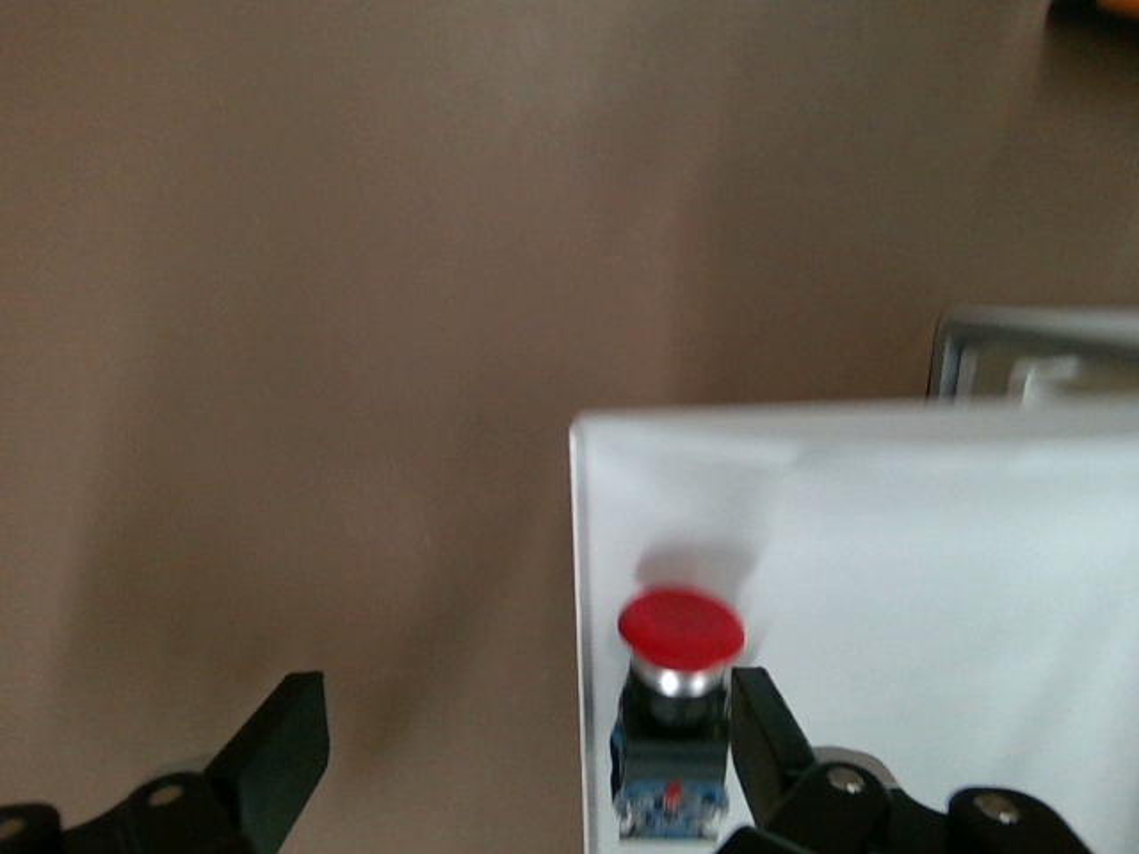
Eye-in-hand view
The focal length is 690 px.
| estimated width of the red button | 40 millimetres |
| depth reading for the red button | 221 millimetres |
